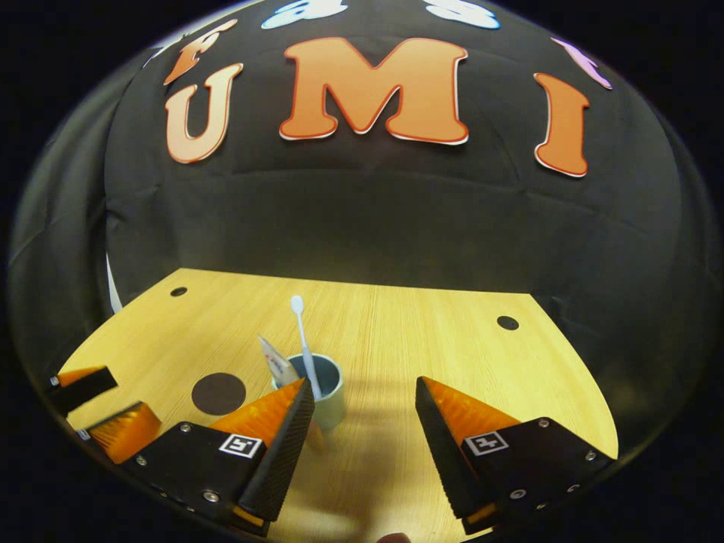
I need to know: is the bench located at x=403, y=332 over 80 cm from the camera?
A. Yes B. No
B
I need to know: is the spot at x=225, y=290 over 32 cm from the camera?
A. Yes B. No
A
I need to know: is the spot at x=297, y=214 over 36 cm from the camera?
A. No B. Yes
B
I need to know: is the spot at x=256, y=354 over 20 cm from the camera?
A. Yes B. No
A
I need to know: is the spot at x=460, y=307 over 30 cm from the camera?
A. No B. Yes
B
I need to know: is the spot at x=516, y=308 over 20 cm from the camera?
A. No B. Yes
B
